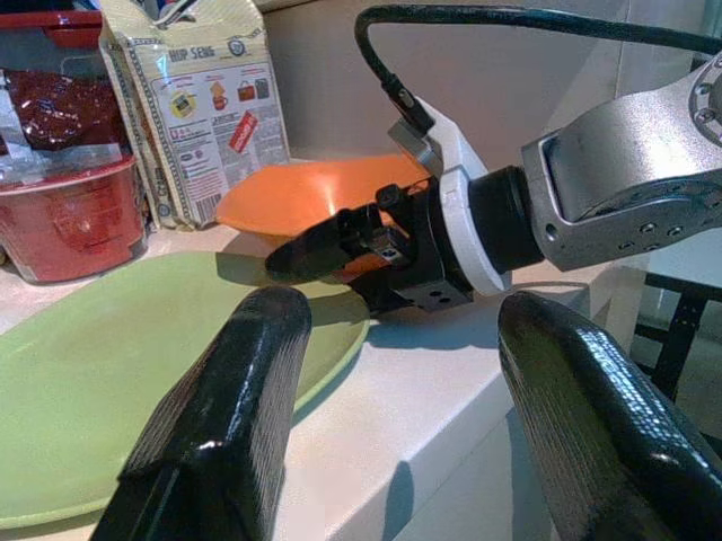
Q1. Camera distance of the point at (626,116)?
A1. approximately 16.5 cm

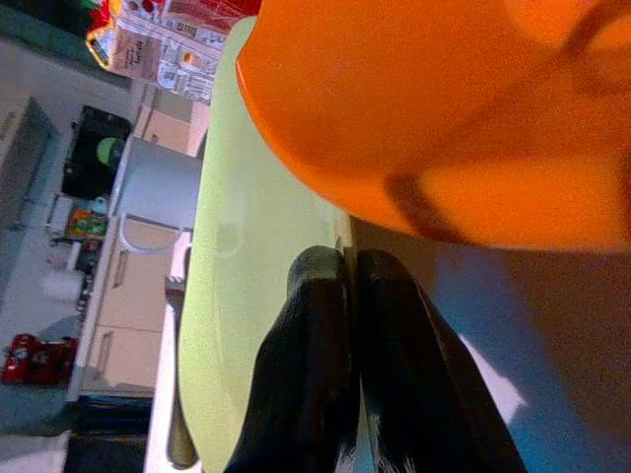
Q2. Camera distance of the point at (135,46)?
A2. approximately 34.5 cm

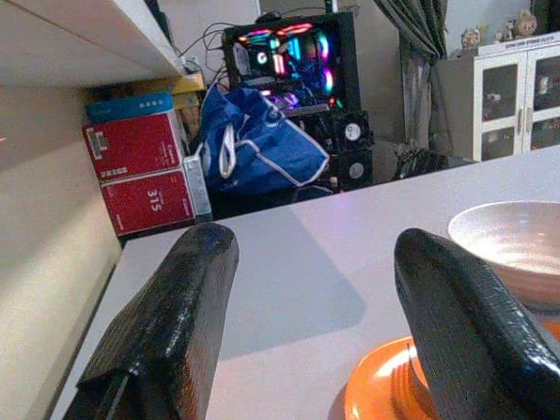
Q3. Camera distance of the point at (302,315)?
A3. approximately 39.7 cm

